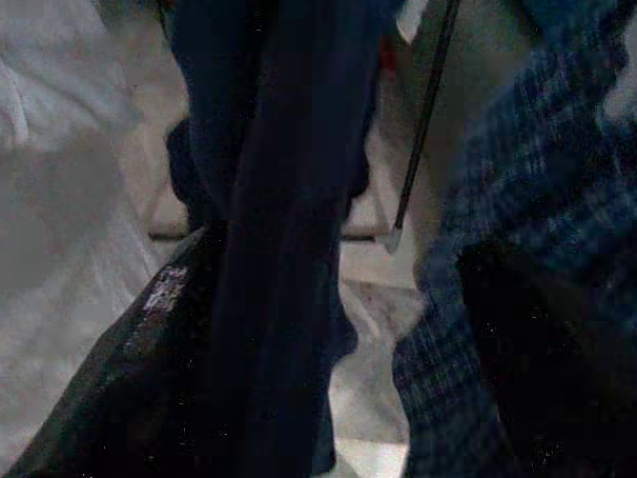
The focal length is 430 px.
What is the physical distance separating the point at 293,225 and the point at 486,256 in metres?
0.044

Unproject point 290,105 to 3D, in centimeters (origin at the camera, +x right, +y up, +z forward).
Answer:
(-0.5, 2.3, 7.3)

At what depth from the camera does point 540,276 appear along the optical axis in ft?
0.254

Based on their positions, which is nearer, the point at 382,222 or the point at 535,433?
the point at 535,433

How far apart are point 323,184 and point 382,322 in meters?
0.813

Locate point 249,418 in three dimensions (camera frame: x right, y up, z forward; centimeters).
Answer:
(-1.1, -2.9, 6.9)

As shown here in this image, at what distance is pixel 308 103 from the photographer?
0.074 metres

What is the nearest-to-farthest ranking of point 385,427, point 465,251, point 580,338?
point 580,338 < point 465,251 < point 385,427

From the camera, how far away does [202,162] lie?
3.57 inches

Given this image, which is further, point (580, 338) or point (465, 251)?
point (465, 251)

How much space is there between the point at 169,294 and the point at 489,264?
0.063 metres

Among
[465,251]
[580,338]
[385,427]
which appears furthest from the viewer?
[385,427]

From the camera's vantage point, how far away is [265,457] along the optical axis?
7.2cm

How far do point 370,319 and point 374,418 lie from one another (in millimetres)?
186

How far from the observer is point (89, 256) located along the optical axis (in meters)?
0.336

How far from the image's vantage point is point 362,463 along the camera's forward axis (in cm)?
72.0

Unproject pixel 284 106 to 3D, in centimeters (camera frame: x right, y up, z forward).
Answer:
(-0.6, 2.3, 7.3)

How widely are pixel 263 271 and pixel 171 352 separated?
0.064 ft

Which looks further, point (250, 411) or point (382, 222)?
point (382, 222)

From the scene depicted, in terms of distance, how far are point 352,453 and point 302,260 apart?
747mm

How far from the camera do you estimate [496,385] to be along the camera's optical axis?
0.081 meters

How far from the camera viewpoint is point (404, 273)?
0.922 meters

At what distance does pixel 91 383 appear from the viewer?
0.056 metres
